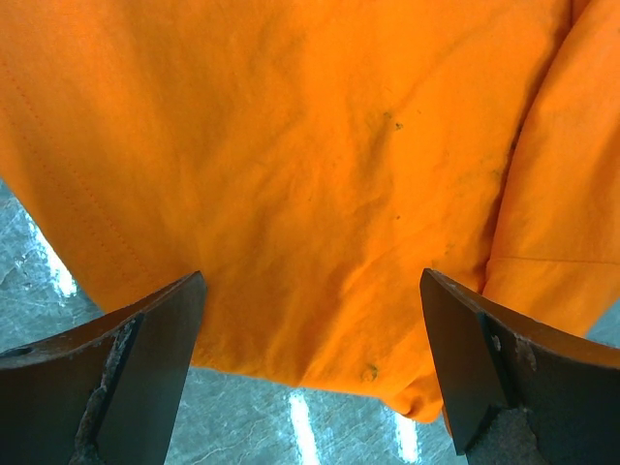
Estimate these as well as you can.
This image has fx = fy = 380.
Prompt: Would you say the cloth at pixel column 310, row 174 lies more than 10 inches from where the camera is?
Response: no

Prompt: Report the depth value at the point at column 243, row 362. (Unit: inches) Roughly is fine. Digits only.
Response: 7

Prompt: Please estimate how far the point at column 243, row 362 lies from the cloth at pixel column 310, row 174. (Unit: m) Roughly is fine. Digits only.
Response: 0.09

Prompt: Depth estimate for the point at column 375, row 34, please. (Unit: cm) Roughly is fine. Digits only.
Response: 17

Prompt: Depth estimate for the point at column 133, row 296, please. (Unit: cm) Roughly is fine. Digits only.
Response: 15

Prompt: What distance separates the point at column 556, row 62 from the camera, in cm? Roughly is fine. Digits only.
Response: 22

